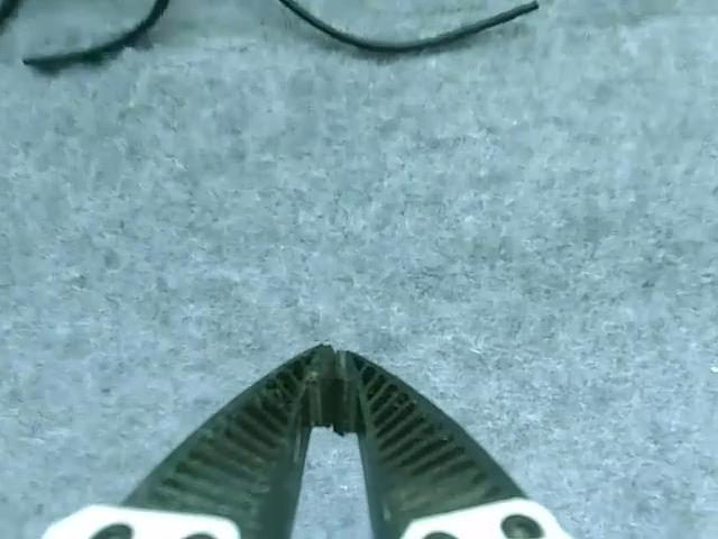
So how far away from us is pixel <671, 81> in this picture?
=> Roughly 18.1 centimeters.
So how far away from us is pixel <620, 35> in this picture?
=> Roughly 18.2 centimeters.
So how far away from us is pixel <310, 23> in this picture?
=> Roughly 18.6 centimeters.
So how far away from us is pixel <361, 373> in this picture?
=> Roughly 11.7 centimeters.
So how far away from us is pixel <231, 113> in this picture?
=> Roughly 19.0 centimeters.
So how far away from us is pixel <79, 425> in this picture?
=> Roughly 19.7 centimeters.
What is the depth value of pixel <661, 122>?
=> About 18.1 centimeters.
What's the distance between pixel <231, 113> and pixel <79, 425>?
=> About 13.3 centimeters, straight-line.
